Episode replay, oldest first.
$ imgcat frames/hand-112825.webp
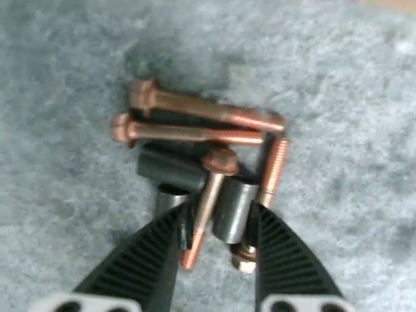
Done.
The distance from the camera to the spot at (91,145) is 15.8 cm.
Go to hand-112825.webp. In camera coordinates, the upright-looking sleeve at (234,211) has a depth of 14.8 cm.
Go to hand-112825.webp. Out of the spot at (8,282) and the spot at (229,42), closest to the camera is the spot at (229,42).
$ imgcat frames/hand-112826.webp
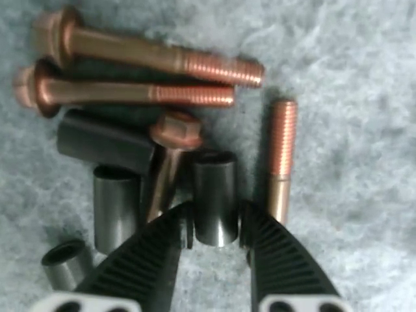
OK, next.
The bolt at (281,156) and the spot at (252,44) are 4.1 cm apart.
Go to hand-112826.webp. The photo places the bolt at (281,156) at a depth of 10.8 cm.
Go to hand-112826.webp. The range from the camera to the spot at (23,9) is 10.1 cm.
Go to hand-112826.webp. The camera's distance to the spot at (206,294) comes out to 13.8 cm.
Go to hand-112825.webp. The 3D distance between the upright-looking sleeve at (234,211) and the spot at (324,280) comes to 6.7 cm.
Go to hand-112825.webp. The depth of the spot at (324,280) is 8.5 cm.
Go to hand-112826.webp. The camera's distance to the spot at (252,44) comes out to 10.2 cm.
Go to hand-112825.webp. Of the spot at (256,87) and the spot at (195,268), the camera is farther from the spot at (195,268).
